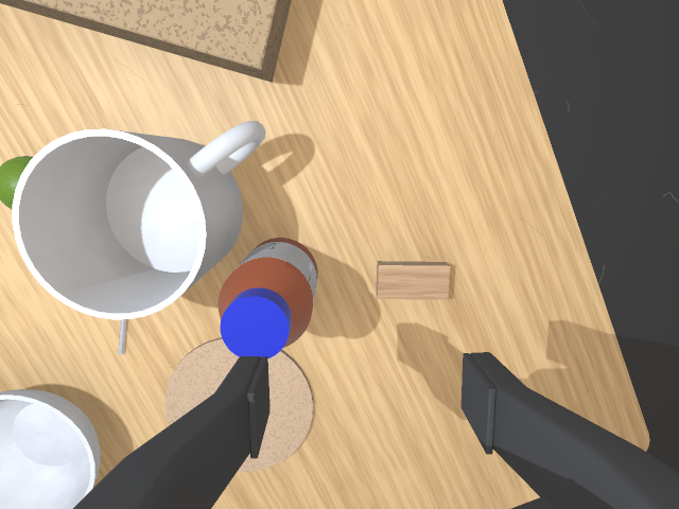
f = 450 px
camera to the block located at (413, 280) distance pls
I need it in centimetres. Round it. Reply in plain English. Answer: The distance between the lens and the block located at (413, 280) is 28 cm.
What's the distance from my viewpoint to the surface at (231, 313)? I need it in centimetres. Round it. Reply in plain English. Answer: The surface at (231, 313) sits 19 cm from the camera.
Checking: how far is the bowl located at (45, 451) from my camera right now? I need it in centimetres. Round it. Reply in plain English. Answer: From the lens, the bowl located at (45, 451) is about 31 cm away.
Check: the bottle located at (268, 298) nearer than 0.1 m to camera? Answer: No
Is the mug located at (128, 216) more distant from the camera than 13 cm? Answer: Yes
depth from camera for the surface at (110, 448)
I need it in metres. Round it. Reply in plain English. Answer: The camera sees the surface at (110, 448) at a depth of 0.32 m.
